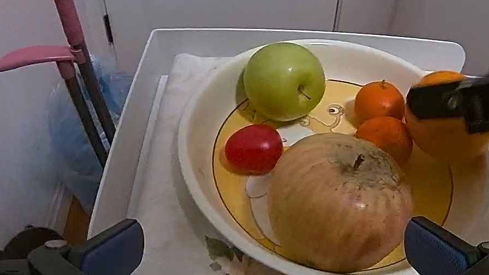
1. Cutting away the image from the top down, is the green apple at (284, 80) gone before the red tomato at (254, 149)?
yes
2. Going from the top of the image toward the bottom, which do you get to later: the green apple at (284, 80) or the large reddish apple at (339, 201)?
the large reddish apple
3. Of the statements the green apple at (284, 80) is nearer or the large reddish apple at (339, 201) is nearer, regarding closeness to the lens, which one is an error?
the green apple is nearer
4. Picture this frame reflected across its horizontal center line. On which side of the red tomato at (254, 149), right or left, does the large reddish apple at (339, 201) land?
right
